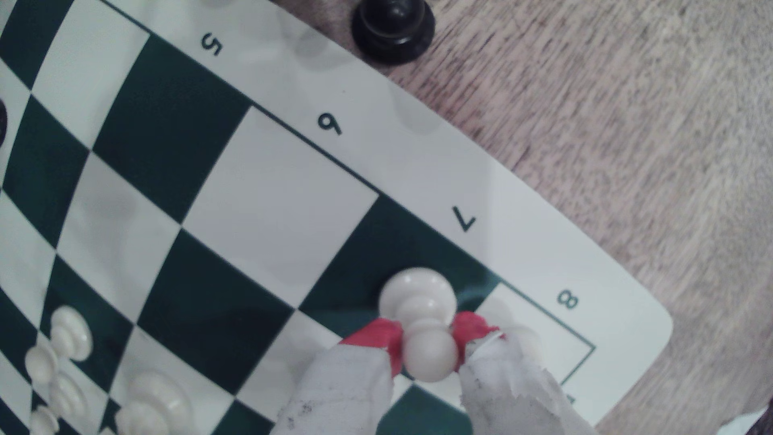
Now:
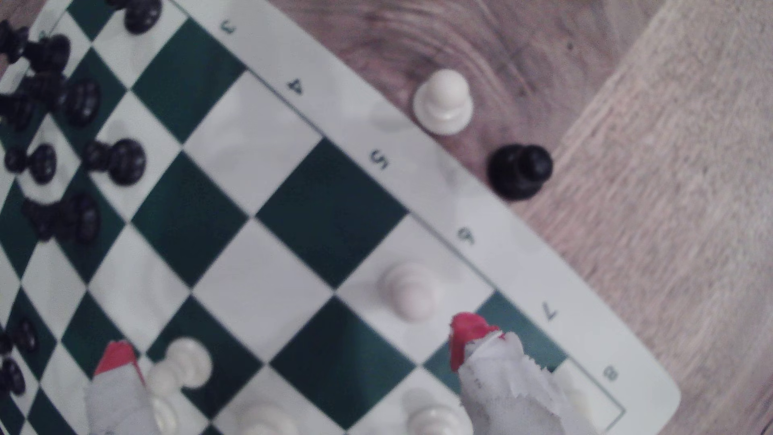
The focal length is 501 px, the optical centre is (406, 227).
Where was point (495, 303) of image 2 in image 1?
[383, 212]
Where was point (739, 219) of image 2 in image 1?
[736, 82]
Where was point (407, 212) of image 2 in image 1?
[249, 103]
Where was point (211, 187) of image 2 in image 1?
[50, 128]
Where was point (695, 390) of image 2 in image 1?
[693, 313]
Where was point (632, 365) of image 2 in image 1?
[601, 283]
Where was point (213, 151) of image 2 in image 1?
[48, 88]
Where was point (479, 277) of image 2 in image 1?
[356, 179]
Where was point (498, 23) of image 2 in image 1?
out of view
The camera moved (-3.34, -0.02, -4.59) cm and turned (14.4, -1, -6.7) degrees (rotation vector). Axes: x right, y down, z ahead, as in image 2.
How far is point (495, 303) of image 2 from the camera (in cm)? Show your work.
Match in image 1: (383, 212)
Lens distortion: small
Without the rotation = (383, 212) rotated by (-14.4, 1, 6.7) degrees = (386, 337)
Disparity in x = 386 - 495 = -109 px
Pixels from centre = 386 - 406 = -20 px
Depth = (focal length × move right - pixels from centre × move ahead) / disparity = (501 × (-3.34) - (-20) × (-4.59)) / (-109) = (-1673.34 - 91.8) / (-109) = -1765.14 / (-109) = 16.2 cm
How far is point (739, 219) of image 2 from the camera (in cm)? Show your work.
Match in image 1: (736, 82)
Lens distortion: too large to triangulate
Depth by eye ≈ 15.8 cm
